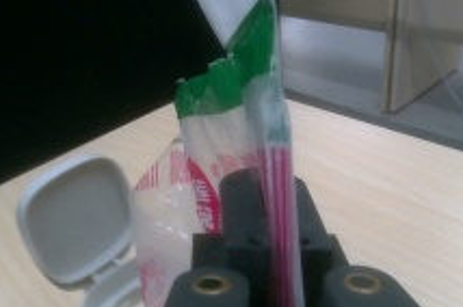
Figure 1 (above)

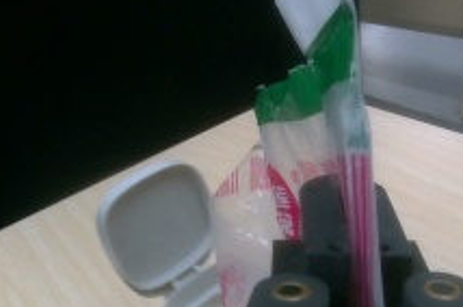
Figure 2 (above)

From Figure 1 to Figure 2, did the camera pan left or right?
left
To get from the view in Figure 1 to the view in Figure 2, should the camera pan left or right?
left
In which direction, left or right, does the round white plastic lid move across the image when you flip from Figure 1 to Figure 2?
right
